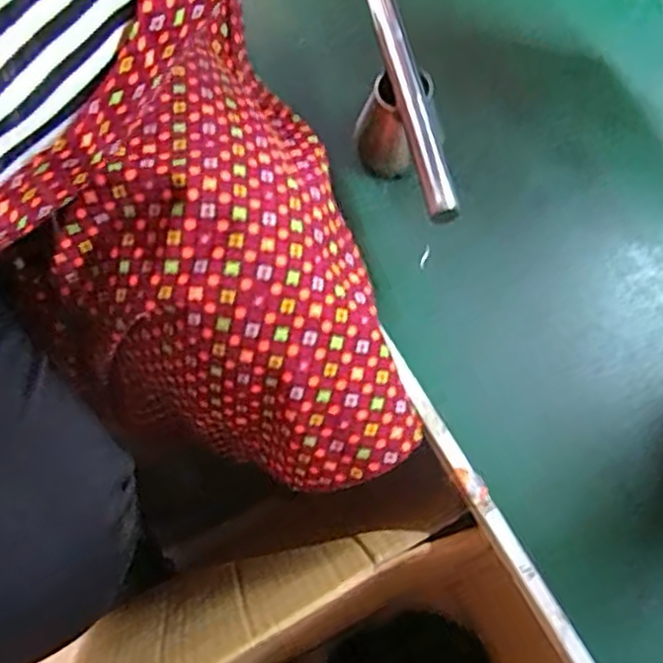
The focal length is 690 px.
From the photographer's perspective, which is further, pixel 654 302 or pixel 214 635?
pixel 214 635

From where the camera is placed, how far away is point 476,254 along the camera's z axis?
0.466 m

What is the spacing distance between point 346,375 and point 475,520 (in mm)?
120

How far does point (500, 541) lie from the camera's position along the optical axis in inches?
15.35

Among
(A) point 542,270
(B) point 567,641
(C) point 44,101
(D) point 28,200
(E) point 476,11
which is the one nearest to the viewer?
(C) point 44,101

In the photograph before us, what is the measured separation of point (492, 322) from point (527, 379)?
4.3cm

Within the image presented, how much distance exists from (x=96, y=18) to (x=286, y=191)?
13.9cm

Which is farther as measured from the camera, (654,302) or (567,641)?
(654,302)

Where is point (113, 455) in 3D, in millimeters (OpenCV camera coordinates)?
(-128, 72, 399)

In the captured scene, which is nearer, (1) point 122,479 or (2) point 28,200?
(2) point 28,200

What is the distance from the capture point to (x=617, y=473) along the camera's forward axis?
0.412 metres

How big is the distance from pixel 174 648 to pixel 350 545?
0.164m

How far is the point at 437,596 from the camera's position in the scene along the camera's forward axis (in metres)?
0.678

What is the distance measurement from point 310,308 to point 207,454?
0.558 meters

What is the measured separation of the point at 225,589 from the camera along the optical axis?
20.25 inches

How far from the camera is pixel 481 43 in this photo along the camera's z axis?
56.0 cm

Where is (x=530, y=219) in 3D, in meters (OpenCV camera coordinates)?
(0.137, -0.076, 0.482)

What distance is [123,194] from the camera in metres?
0.374

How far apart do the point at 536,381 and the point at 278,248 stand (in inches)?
7.38

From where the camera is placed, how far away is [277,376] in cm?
38.1

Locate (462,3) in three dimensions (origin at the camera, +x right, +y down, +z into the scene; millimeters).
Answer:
(107, -266, 583)

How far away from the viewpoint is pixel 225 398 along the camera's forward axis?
0.406 meters

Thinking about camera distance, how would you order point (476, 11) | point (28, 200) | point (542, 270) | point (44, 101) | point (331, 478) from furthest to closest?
point (476, 11) > point (542, 270) > point (331, 478) > point (28, 200) > point (44, 101)
